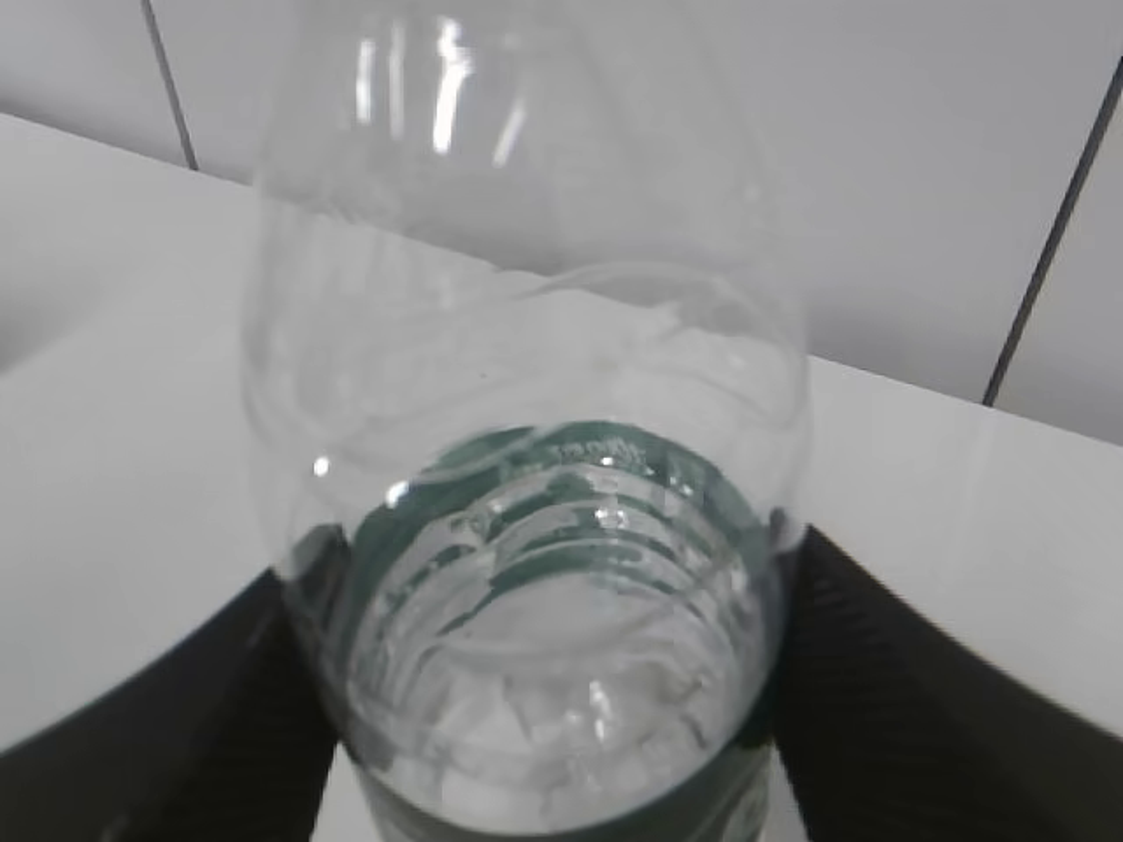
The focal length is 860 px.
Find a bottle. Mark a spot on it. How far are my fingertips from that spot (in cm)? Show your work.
Where the fingertips would meet: pixel (557, 569), depth ~ 12.1 cm
Bottle: pixel (523, 360), depth ~ 32.1 cm
Ahead = object depth - fingertip depth = 32.1 - 12.1 = 20.0 cm
Right of the fingertips ~ -1.5 cm
Down from the fingertips ~ -3.6 cm
Distance = sqrt(ahead**2 + right**2 + down**2) = sqrt(20.0**2 + (-1.5)**2 + (-3.6)**2) = 20.4 cm
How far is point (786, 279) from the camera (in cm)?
33.2
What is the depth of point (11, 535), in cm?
27.8
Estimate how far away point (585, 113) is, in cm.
33.0
